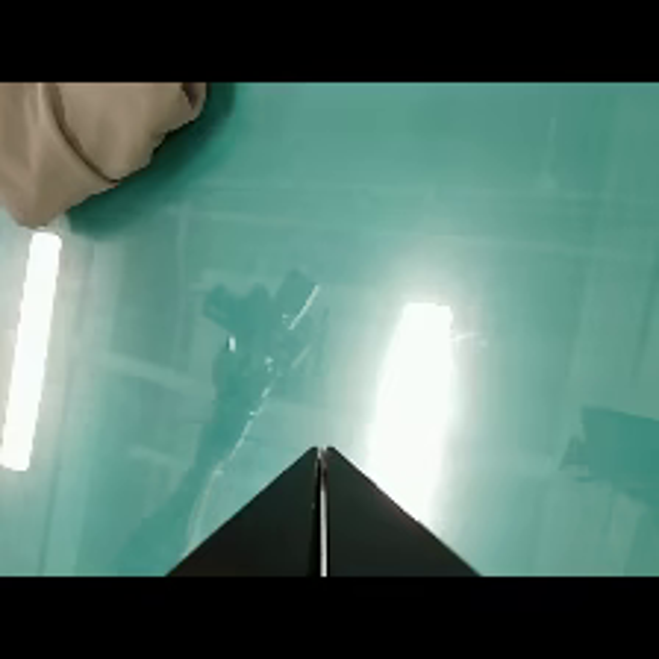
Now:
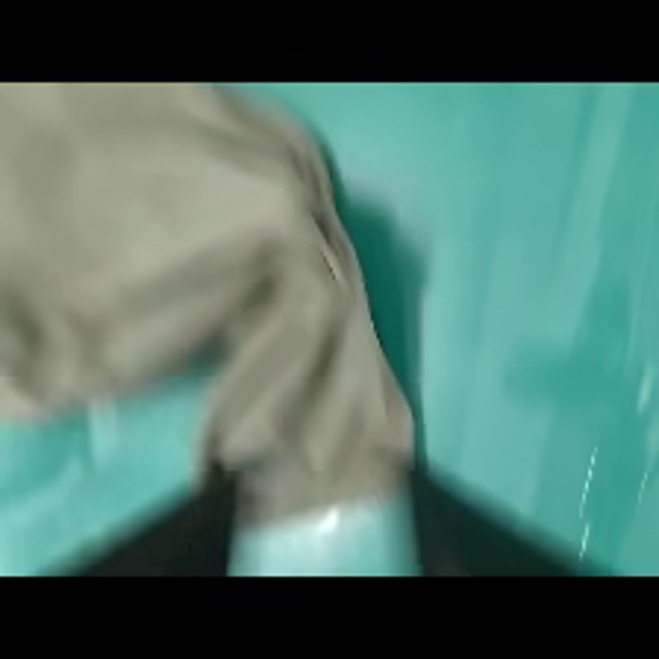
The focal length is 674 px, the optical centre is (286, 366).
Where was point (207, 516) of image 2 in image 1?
on the gripper
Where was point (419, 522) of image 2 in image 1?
on the gripper
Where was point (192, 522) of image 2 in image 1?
on the gripper
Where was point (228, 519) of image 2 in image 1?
on the gripper
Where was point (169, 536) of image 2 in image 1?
on the gripper
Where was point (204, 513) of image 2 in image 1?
on the gripper
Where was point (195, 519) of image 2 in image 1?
on the gripper
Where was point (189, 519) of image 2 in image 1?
on the gripper
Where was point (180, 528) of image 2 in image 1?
on the gripper
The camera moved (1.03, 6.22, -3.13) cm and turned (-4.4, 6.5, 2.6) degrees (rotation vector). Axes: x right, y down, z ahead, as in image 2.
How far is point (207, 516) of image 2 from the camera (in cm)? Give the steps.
Same point in image 1: it moves with the camera, so can't triangulate
Depth by eye ≈ 12.4 cm
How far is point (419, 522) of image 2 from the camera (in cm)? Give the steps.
Same point in image 1: it moves with the camera, so can't triangulate
Depth by eye ≈ 14.5 cm
